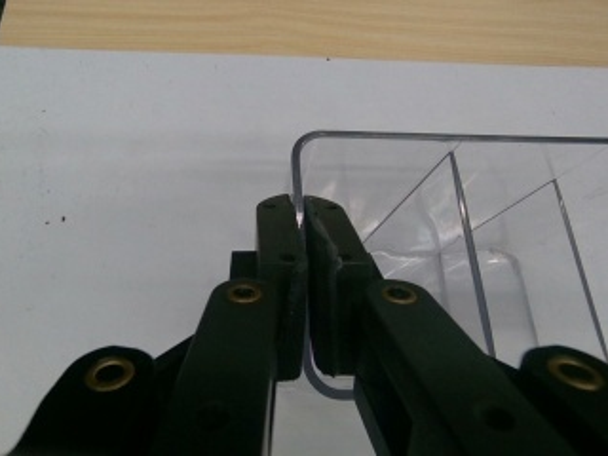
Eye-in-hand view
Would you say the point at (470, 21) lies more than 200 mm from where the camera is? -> Yes
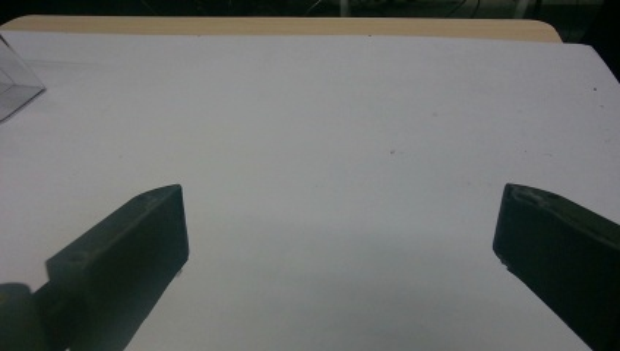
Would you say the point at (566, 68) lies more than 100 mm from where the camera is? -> Yes
